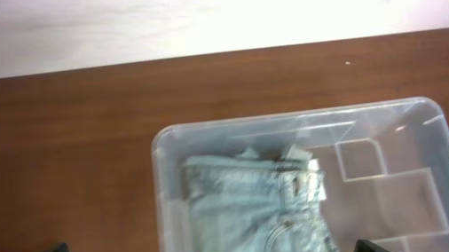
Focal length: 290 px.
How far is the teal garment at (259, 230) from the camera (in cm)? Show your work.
True size ≈ 20.7 cm
Edges: (192, 239), (325, 222)
Size in the image = √((325 − 192)² + (239 − 222)²) = 134 px
Distance = focal length × true size ÷ size in the image = 290 × 20.7 ÷ 134 = 44.8 cm
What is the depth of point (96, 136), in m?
0.53
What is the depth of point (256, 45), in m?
0.57
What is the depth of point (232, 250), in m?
0.41
